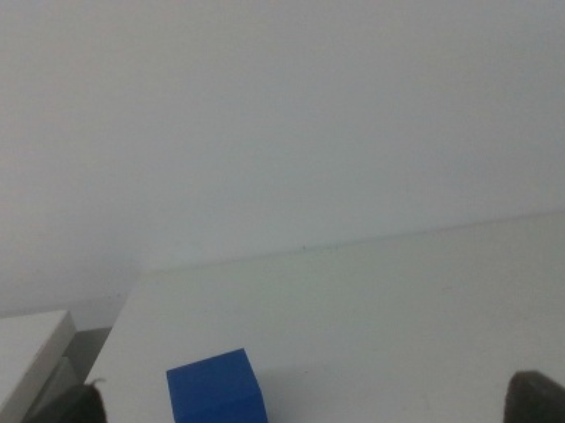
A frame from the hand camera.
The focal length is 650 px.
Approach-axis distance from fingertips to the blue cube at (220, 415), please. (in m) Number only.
0.202
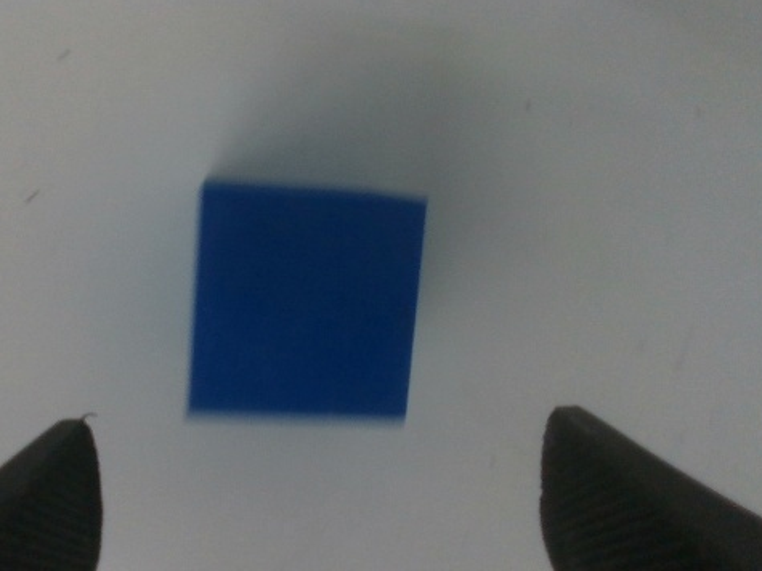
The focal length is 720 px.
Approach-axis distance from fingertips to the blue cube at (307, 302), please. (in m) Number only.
0.046
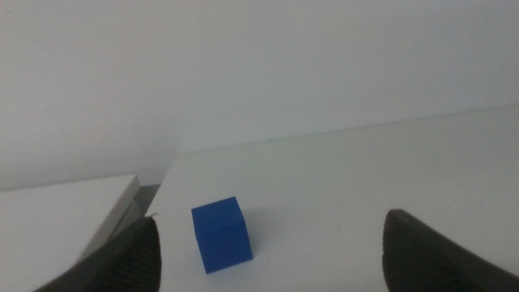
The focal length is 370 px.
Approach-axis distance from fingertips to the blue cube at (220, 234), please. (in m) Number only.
0.203
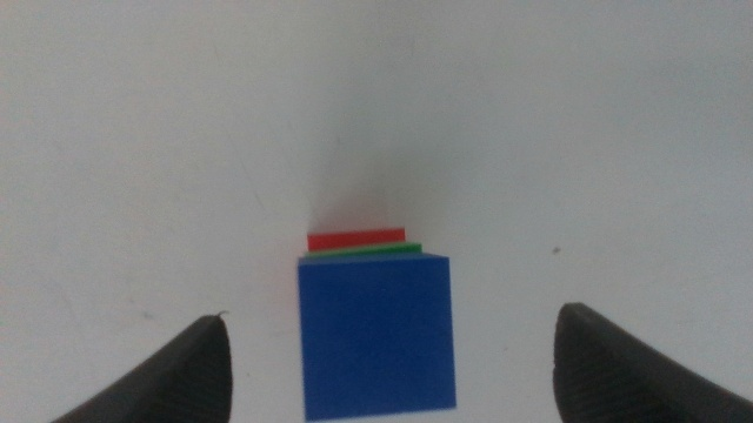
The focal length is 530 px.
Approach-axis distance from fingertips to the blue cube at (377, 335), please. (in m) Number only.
0.053
